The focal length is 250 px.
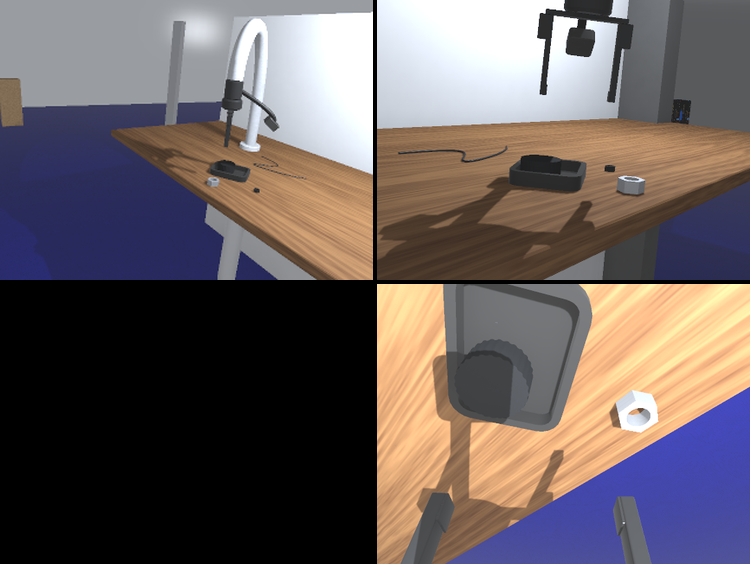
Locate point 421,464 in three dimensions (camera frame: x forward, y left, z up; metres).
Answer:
(0.296, 0.172, -0.050)

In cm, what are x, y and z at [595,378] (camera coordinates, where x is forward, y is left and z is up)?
(21.5, -2.7, 4.0)

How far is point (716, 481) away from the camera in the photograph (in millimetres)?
1460

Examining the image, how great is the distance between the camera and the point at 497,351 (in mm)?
178

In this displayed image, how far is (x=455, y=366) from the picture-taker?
0.19 metres

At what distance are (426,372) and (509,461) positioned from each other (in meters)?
0.13

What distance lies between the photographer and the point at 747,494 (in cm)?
153.3

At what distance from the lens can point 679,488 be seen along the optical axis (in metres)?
1.51

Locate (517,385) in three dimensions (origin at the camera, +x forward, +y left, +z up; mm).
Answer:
(185, 35, 29)

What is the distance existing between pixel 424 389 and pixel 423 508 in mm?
217

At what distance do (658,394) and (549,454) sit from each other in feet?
0.42

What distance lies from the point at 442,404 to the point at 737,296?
0.832 ft

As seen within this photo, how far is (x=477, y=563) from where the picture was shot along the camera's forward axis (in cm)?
232.7

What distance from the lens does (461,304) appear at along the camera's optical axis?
170 mm

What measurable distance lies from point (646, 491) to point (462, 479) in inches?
55.98

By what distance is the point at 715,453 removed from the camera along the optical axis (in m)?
1.31

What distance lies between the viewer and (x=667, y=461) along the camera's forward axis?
53.70 inches
